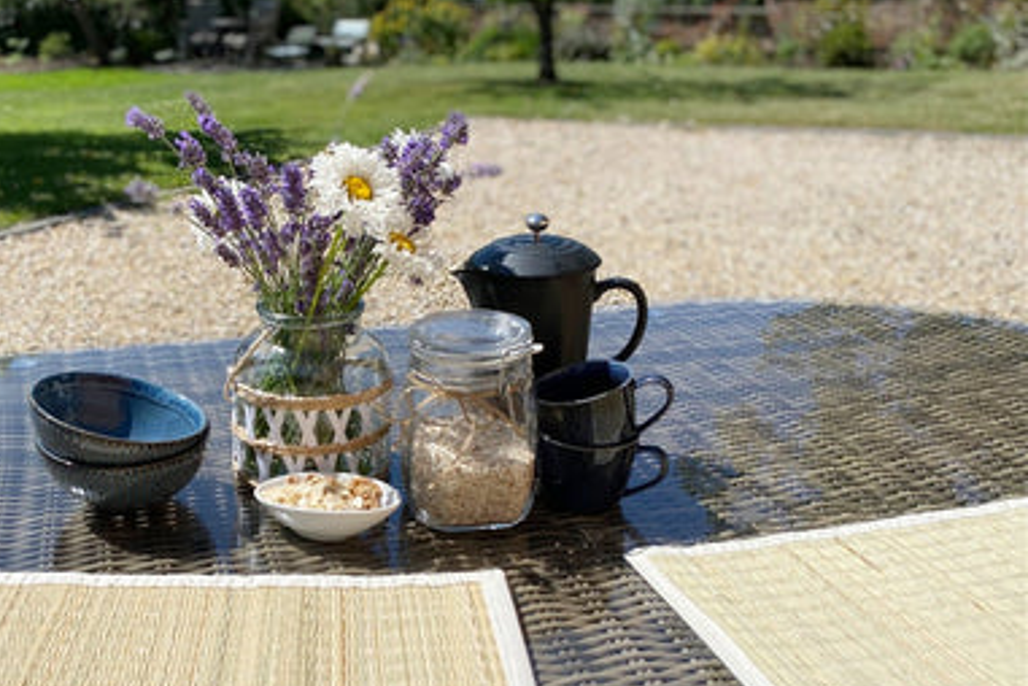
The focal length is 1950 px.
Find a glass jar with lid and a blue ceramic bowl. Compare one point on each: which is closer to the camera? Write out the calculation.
Glass jar with lid: pixel (470, 419), depth ≈ 153.0 cm
Blue ceramic bowl: pixel (114, 419), depth ≈ 168.3 cm
Comparison: 153.0 < 168.3
Closer: glass jar with lid
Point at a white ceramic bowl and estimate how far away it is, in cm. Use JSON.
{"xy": [327, 517], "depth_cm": 152.9}
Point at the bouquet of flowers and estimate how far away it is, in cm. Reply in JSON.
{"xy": [314, 209], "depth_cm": 151.1}
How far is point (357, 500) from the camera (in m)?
1.549
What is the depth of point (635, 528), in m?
1.591
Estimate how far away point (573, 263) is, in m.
1.612
